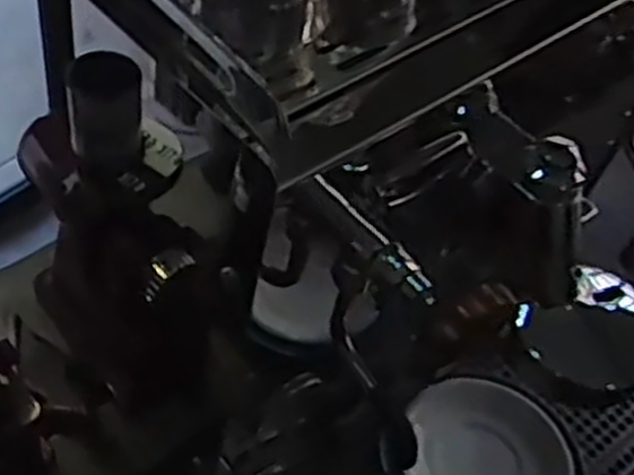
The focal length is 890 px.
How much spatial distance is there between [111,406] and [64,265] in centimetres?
14.7

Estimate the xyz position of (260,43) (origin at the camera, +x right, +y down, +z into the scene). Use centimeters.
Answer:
(-2.7, -9.0, 42.2)

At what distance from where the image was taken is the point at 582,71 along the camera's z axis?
680mm

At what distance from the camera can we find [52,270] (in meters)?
0.874

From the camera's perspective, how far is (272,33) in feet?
1.382

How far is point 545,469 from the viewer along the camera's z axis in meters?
0.728

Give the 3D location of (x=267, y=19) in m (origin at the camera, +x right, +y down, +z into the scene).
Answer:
(-0.024, -0.100, 0.417)

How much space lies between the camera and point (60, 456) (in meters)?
0.829

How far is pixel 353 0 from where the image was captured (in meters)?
0.497

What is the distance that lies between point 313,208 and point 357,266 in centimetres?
3.9

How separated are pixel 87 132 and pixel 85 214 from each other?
9.2 centimetres

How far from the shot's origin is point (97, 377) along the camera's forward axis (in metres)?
0.861

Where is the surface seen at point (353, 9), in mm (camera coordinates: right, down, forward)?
(18, -123, 500)

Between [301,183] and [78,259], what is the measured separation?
0.394 m

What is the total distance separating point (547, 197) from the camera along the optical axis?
54.5cm

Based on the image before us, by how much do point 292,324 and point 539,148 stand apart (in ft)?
0.937

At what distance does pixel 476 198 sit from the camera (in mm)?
579
